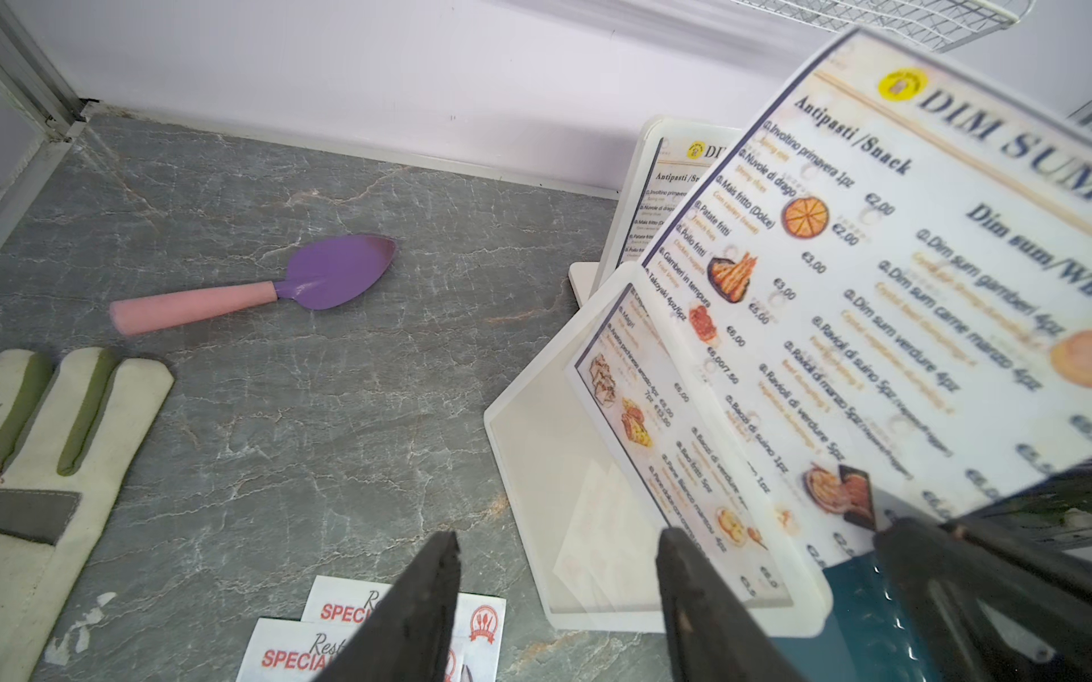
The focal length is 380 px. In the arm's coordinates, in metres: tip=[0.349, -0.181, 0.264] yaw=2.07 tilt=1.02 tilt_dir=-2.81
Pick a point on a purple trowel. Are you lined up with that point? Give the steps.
Purple trowel: at (339, 266)
Where the gripper would land, going straight down: (466, 566)
Gap right in the picture ≈ -0.152 m
Gap up in the picture ≈ 0.242 m
Picture right, in the arm's axes = (cos(yaw), sin(yaw)) = (cos(2.07), sin(2.07)) = (-0.479, 0.878)
Picture up, in the arm's axes = (-sin(yaw), cos(yaw)) = (-0.878, -0.479)
Move = gap right × picture right + gap up × picture up = -0.152 × (-0.479, 0.878) + 0.242 × (-0.878, -0.479) = (-0.140, -0.249) m
Goal = tip + move = (0.349, -0.181) + (-0.140, -0.249) = (0.209, -0.430) m
Distance to move = √((-0.140)² + (-0.249)²) = 0.286 m
Lined up (within 0.02 m)? 0.286 ≥ 0.02, so no
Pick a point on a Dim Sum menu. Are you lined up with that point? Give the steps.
Dim Sum menu: at (870, 263)
Where the gripper would land, going straight down: (466, 566)
Gap right in the picture ≈ 0.108 m
Gap up in the picture ≈ 0.085 m
Picture right, in the arm's axes = (cos(yaw), sin(yaw)) = (cos(2.07), sin(2.07)) = (-0.479, 0.878)
Picture up, in the arm's axes = (-sin(yaw), cos(yaw)) = (-0.878, -0.479)
Move = gap right × picture right + gap up × picture up = 0.108 × (-0.479, 0.878) + 0.085 × (-0.878, -0.479) = (-0.126, 0.054) m
Goal = tip + move = (0.349, -0.181) + (-0.126, 0.054) = (0.223, -0.127) m
Distance to move = √((-0.126)² + 0.054²) = 0.137 m
Lined up (within 0.02 m)? 0.137 ≥ 0.02, so no
